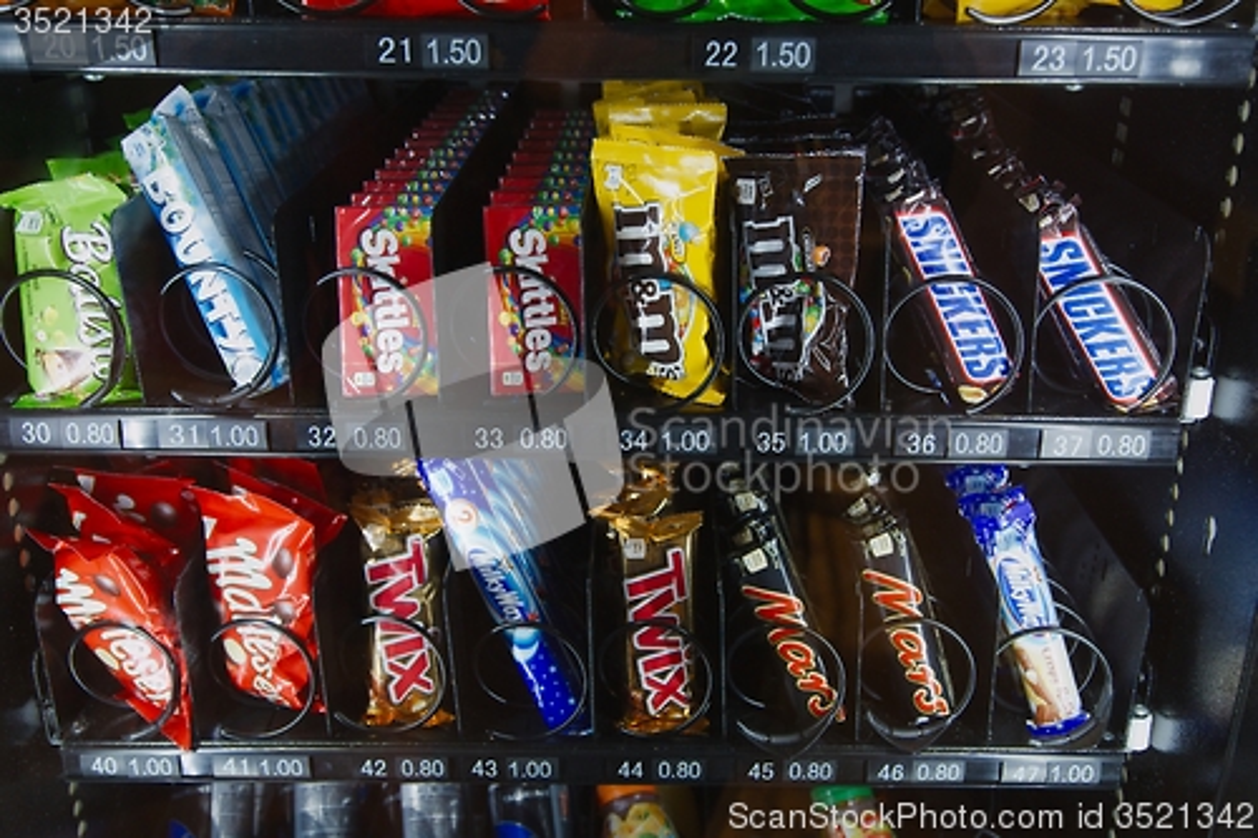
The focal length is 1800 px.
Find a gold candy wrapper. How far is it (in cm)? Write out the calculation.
Pixel: (403, 597)
Endpoints: (393, 499), (408, 723)
Size in the image = sqrt((408 - 393)^2 + (723 - 499)^2) = 225 px
True size: about 12.6 cm
Depth = focal length * true size / size in the image = 1800 * 12.6 / 225 = 100.8 cm
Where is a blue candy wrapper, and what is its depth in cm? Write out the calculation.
Pixel: (207, 247)
Endpoints: (144, 124), (272, 386)
Size in the image = sqrt((272 - 144)^2 + (386 - 124)^2) = 292 px
True size: about 15.1 cm
Depth = focal length * true size / size in the image = 1800 * 15.1 / 292 = 93.1 cm
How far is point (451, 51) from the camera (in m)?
0.858
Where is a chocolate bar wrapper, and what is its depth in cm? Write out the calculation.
Pixel: (942, 262)
Endpoints: (879, 122), (990, 396)
Size in the image = sqrt((990 - 879)^2 + (396 - 122)^2) = 296 px
True size: about 15.4 cm
Depth = focal length * true size / size in the image = 1800 * 15.4 / 296 = 93.6 cm
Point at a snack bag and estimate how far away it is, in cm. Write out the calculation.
Pixel: (657, 250)
Endpoints: (645, 144), (675, 396)
Size in the image = sqrt((675 - 645)^2 + (396 - 144)^2) = 254 px
True size: about 12.9 cm
Depth = focal length * true size / size in the image = 1800 * 12.9 / 254 = 91.4 cm
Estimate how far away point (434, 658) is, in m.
1.015
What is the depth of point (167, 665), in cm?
97.3
